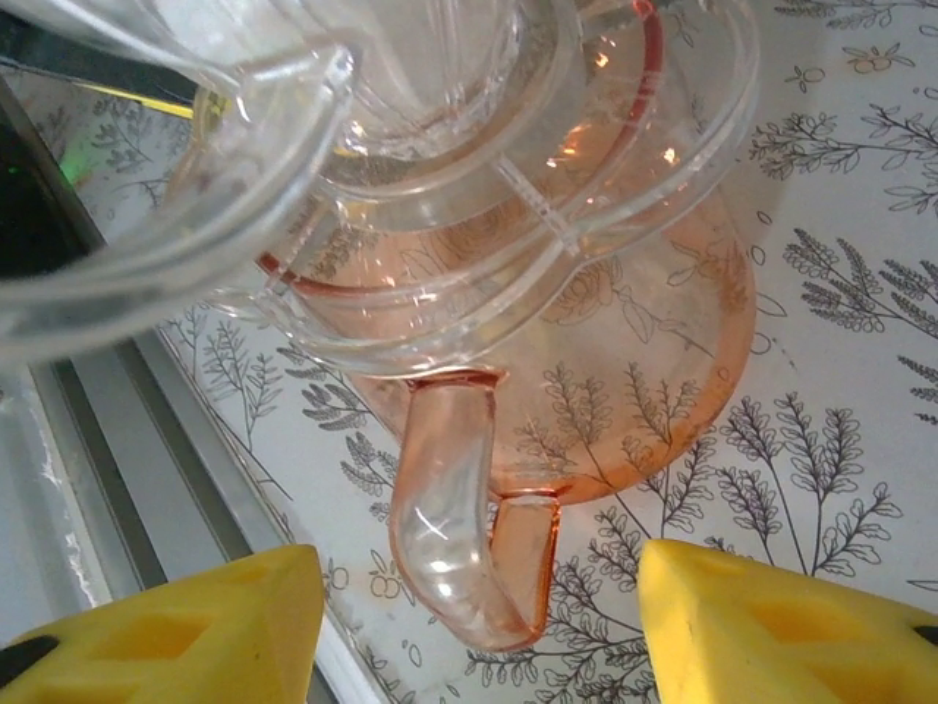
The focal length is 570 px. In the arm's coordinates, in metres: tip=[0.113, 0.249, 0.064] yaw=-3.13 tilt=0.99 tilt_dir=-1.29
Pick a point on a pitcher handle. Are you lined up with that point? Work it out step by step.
Pitcher handle: pixel (487, 587)
Going straight down, the gripper lands at: (480, 569)
Gap right in the image: about 0.006 m
Gap up in the image: about -0.004 m
Image right, in the arm's axes = (cos(yaw), sin(yaw)) = (cos(-3.13), sin(-3.13)) = (-1.000, -0.012)
Image up, in the arm's axes = (-sin(yaw), cos(yaw)) = (0.012, -1.000)
Move = gap right * image right + gap up * image up = 0.006 * (-1.000, -0.012) + (-0.004) * (0.012, -1.000) = (-0.006, 0.004) m
New position = tip + move = (0.113, 0.249) + (-0.006, 0.004) = (0.107, 0.253) m
Distance to move = sqrt((-0.006)^2 + 0.004^2) = 0.007 m
Lined up (within 0.02 m)? 0.007 < 0.02, so yes
